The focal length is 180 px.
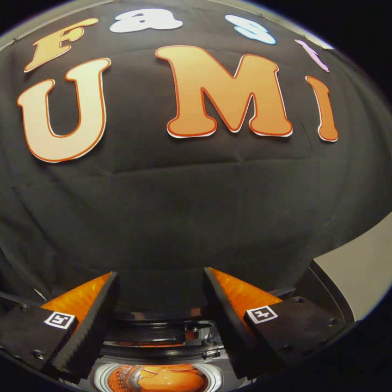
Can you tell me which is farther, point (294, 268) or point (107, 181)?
point (294, 268)

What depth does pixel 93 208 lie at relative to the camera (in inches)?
17.38

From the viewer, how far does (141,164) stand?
1.367ft

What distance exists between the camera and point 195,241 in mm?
523

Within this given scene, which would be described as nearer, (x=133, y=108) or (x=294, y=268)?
(x=133, y=108)

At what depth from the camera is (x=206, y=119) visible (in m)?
0.399

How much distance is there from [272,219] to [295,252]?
0.266 meters

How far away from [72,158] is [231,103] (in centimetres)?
44.5

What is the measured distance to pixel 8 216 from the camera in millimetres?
368

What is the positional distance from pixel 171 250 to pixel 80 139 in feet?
1.475

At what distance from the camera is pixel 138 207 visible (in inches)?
18.03

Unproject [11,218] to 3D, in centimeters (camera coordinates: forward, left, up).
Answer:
(37.7, 65.3, -8.8)

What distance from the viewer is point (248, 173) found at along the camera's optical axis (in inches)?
18.55

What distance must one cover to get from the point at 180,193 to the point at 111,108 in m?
0.304

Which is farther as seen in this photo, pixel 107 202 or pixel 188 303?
pixel 188 303

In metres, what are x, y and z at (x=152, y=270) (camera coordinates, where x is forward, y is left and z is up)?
(0.551, 0.139, -0.296)

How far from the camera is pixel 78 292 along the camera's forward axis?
86mm
